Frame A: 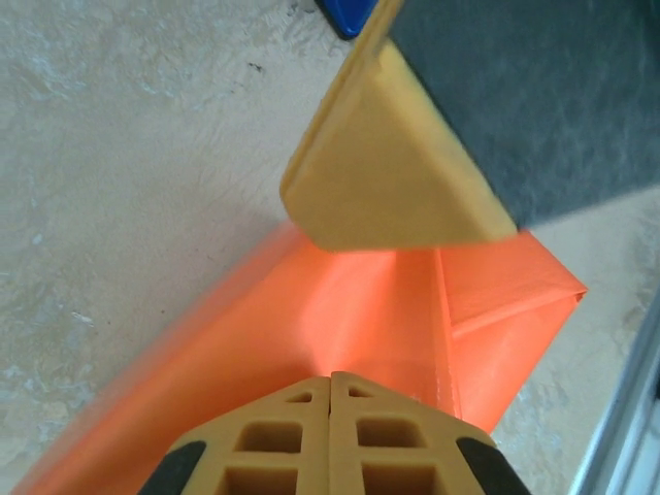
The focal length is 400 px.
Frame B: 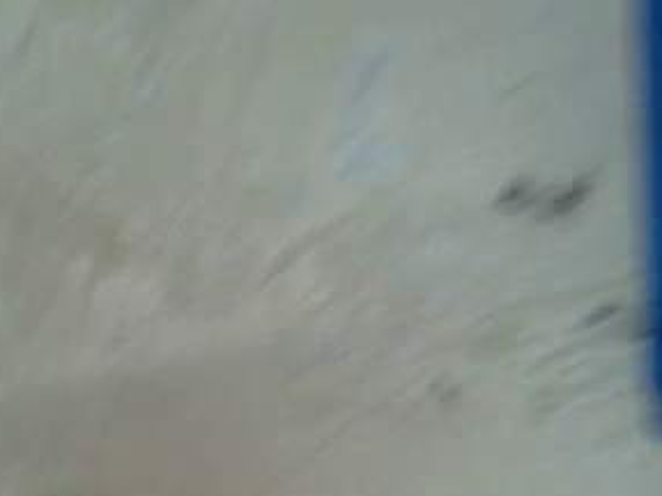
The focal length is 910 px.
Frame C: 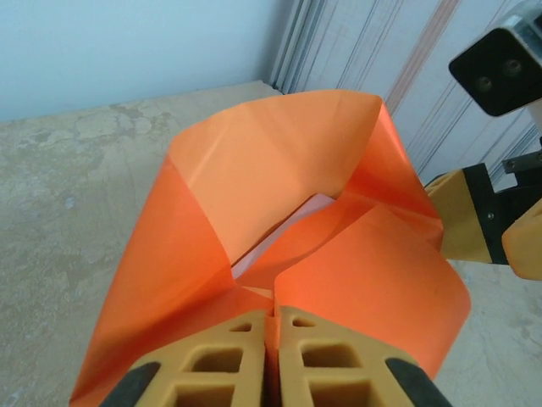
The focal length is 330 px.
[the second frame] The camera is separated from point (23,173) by 45.6 cm.
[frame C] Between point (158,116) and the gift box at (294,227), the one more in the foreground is the gift box at (294,227).
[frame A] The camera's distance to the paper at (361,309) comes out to 9.6 cm.
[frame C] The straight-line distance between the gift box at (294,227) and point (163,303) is 7.8 cm.
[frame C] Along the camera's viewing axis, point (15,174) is 32.2 cm out.
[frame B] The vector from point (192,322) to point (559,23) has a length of 17.9 cm.
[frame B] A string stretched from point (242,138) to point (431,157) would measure 8.7 cm.
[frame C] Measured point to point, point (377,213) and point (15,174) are 34.3 cm apart.
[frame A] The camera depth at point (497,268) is 11.1 cm.
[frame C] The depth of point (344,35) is 65.7 cm.
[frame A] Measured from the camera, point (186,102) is 24.3 cm away.
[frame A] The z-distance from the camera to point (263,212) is 24.9 cm.
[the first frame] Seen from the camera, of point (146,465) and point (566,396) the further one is point (566,396).
